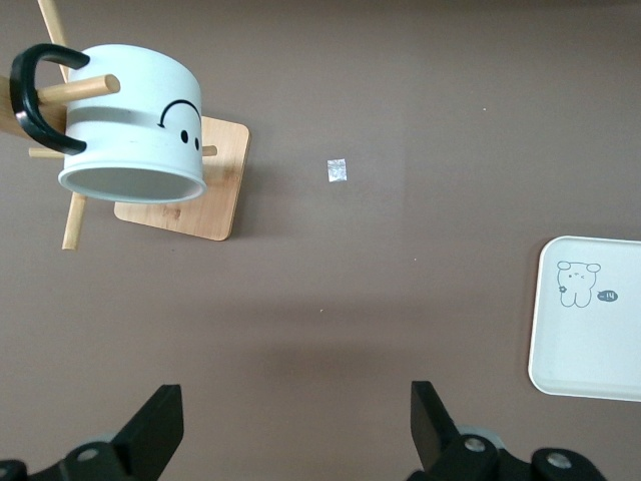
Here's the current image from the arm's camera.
* **estimated depth of the surface at (158, 145) (inches):** 10
* **the surface at (288, 144) or the surface at (134, 453) farther away:** surface at (288, 144)
* **range to the surface at (234, 98) (inches):** 21
* **depth reading for the surface at (459, 309) (inches):** 21
* **the surface at (510, 71) distance to camera (inches):** 20
* **depth reading for the surface at (171, 293) (inches):** 21
